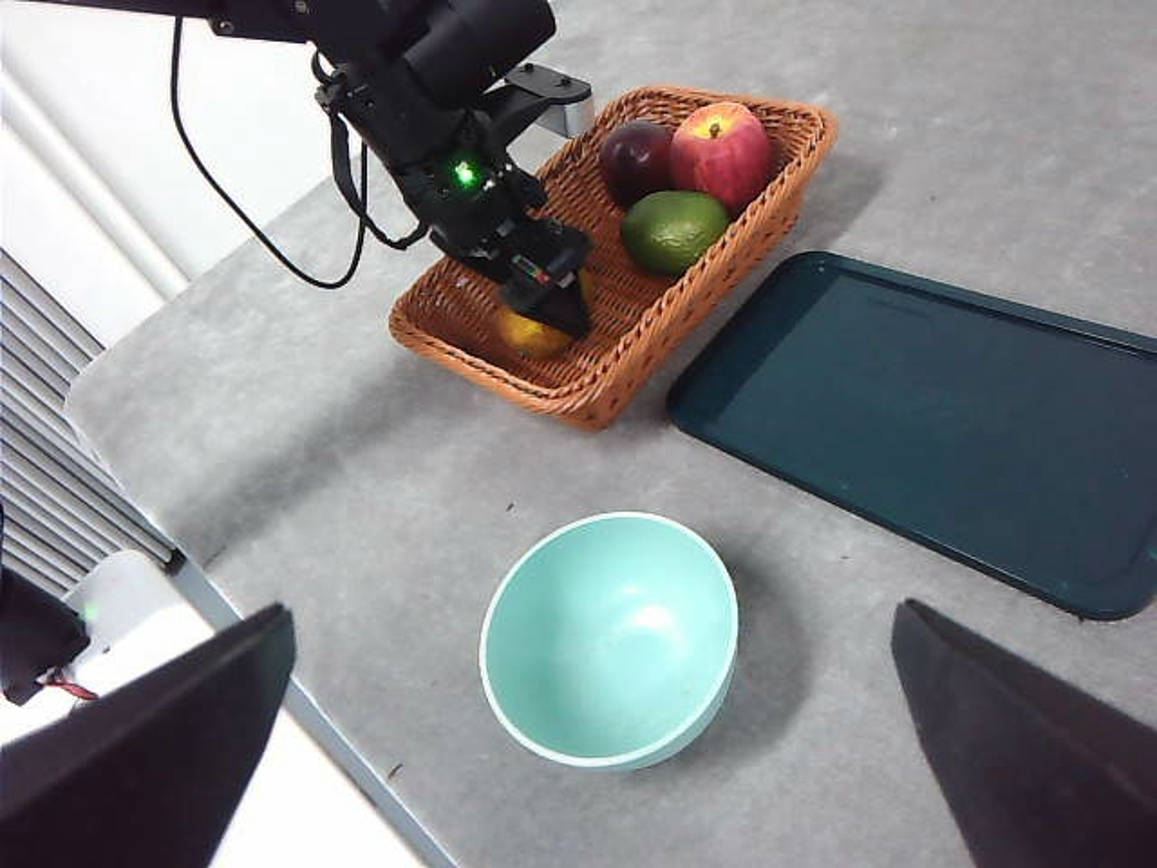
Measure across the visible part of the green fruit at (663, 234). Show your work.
Physical size ~ 6.3 cm
Edges: (635, 263), (704, 194)
Size in the image = sqrt((704 - 635)**2 + (263 - 194)**2) = 98 px
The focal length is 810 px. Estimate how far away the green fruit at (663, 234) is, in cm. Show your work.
Distance = focal length * physical size / size in the image = 810 * 6.3 / 98 = 52.1 cm
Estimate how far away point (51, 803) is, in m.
0.075
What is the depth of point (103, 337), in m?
1.376
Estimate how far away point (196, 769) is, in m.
0.098
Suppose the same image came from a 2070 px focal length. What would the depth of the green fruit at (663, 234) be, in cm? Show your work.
Distance = focal length * physical size / size in the image = 2070 * 6.3 / 98 = 133.1 cm
